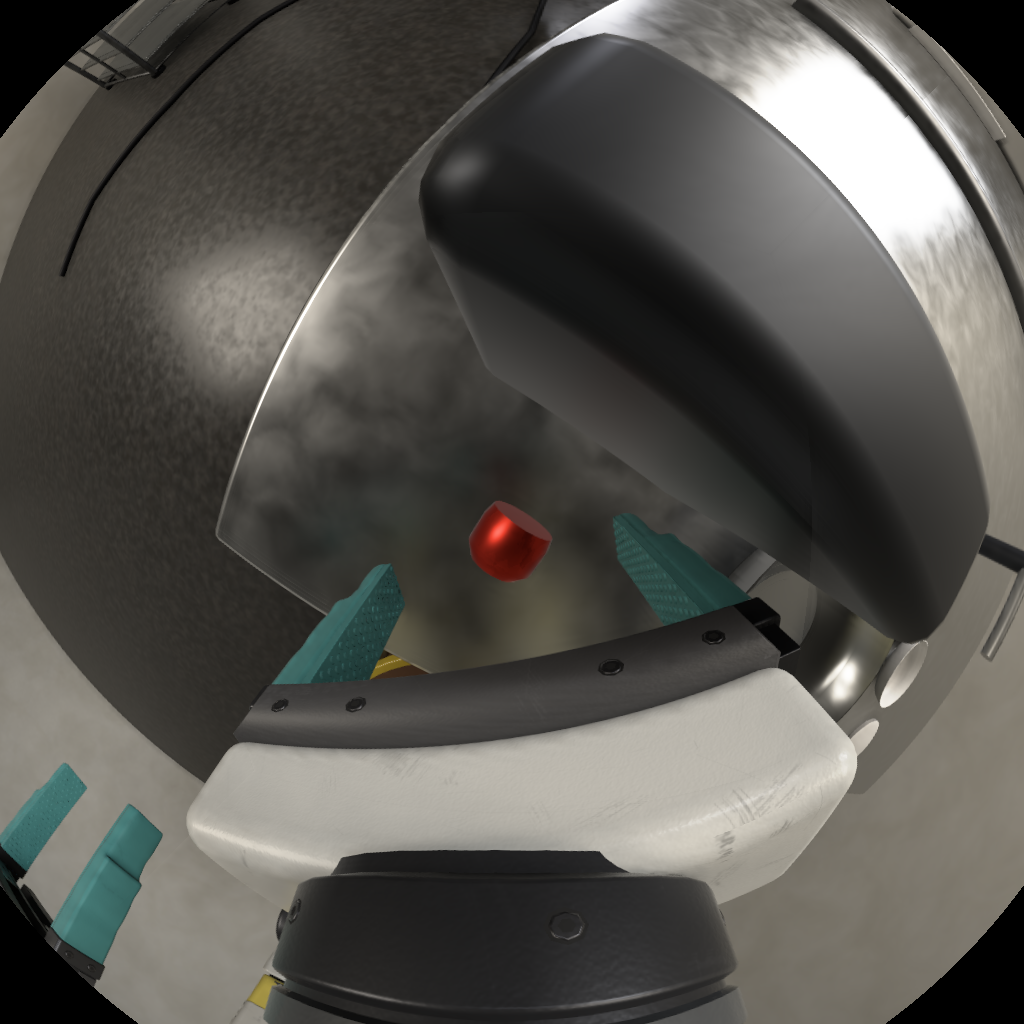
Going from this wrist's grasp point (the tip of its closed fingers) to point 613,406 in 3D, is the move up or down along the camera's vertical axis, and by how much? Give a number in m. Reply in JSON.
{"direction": "up", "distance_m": 0.045}

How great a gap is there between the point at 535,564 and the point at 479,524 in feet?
0.129

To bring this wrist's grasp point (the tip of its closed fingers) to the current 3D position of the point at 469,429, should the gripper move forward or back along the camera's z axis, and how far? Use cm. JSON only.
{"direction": "forward", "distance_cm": 11.2}

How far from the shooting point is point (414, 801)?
0.041 metres

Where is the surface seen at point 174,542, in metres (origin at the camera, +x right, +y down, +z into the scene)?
(-1.508, 0.136, 1.234)

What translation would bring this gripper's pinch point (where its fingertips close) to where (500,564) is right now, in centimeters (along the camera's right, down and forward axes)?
(-0.3, 0.4, 2.3)

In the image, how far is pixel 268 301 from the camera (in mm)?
1005

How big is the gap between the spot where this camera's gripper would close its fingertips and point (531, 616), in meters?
0.174

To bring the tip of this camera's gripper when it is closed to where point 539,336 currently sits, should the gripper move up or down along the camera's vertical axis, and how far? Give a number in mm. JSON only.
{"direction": "up", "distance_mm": 50}

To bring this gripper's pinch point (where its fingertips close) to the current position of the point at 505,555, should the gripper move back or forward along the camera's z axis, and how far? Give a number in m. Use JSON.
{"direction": "forward", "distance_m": 0.021}

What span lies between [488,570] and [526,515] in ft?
0.150

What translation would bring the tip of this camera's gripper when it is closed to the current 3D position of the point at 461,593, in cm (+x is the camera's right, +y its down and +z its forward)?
(-4.2, 4.8, 15.0)

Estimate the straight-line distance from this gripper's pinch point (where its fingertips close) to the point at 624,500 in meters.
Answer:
0.167

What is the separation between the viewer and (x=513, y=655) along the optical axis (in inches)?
13.92

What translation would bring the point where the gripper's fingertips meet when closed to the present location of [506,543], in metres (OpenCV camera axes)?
(0.001, -0.008, 0.020)

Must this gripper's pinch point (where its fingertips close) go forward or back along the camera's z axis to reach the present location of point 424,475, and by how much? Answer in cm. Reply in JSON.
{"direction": "forward", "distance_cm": 12.1}

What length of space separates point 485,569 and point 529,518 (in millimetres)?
44

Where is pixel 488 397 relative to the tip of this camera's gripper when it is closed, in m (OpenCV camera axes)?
(-0.015, -0.115, 0.106)

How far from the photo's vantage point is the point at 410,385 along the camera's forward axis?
0.285 metres

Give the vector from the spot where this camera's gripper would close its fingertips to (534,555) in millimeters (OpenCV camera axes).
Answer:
(16, -1, 26)
